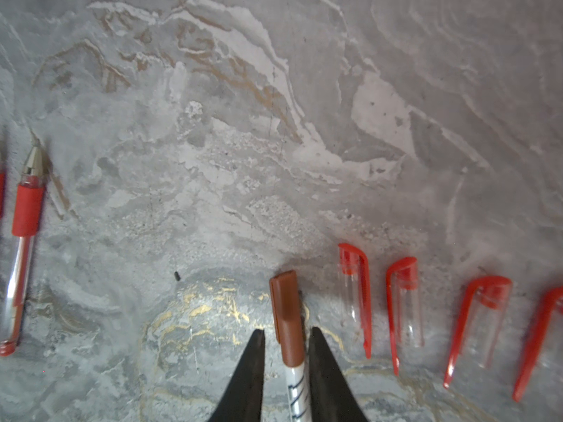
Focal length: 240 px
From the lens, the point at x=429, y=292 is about 10.4 cm away.
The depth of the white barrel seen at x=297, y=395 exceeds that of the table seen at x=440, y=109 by 2.1 cm.
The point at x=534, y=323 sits 9.6 cm from the camera.
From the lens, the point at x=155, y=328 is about 13.9 cm away.
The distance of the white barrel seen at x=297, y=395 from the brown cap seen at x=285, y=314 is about 4.0 cm.
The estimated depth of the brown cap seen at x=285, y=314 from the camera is 10.9 cm.
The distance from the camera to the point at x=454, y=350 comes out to 10.3 cm.
